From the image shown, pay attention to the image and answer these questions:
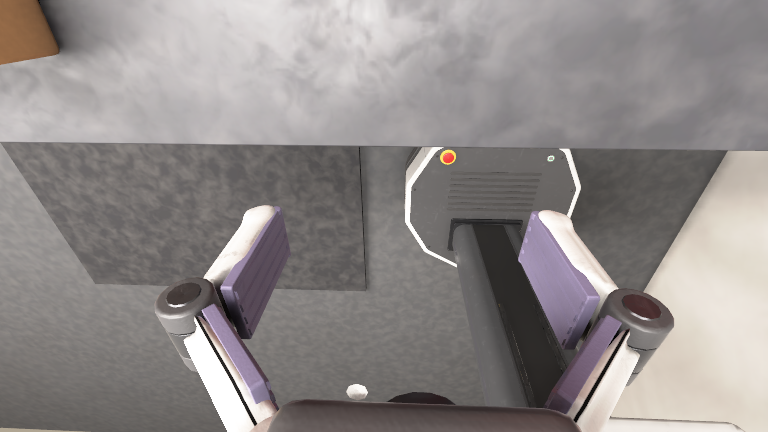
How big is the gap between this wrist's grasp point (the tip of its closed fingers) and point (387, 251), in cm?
142.5

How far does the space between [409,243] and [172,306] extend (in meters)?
1.45

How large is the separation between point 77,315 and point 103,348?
308 mm

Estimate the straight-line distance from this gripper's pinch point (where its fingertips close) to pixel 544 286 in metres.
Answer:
0.06

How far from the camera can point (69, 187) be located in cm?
139.7

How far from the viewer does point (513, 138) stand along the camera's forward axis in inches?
13.35

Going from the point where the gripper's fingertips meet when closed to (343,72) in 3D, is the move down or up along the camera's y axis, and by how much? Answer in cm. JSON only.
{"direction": "up", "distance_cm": 14.1}

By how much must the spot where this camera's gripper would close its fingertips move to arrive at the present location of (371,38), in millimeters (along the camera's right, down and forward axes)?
(-19, -163, 159)

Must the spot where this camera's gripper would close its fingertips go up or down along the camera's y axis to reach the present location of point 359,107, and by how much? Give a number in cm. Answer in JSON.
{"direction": "up", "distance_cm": 11.3}

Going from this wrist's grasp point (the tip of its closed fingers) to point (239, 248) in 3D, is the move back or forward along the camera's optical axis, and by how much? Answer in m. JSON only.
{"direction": "back", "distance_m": 0.028}

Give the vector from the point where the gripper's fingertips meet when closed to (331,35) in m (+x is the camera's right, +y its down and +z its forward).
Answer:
(-0.054, -0.166, 0.159)

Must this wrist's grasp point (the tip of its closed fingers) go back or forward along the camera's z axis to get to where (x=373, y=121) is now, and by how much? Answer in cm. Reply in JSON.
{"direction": "forward", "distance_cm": 20.0}

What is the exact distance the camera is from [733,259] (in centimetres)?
119.2

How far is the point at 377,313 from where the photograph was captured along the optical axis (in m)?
1.79

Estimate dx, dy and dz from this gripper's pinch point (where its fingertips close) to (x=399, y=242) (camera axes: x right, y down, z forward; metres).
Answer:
(0.062, 0.114, 1.384)

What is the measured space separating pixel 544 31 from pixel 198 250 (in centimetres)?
165.5

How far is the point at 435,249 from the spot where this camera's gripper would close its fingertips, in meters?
1.09

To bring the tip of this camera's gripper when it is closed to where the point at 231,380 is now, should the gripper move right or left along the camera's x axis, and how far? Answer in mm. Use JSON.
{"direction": "left", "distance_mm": 41}

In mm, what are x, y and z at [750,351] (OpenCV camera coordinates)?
(1240, 458, 1129)

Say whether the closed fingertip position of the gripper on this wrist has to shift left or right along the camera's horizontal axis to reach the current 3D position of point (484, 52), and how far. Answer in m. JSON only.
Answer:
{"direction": "right", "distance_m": 0.081}
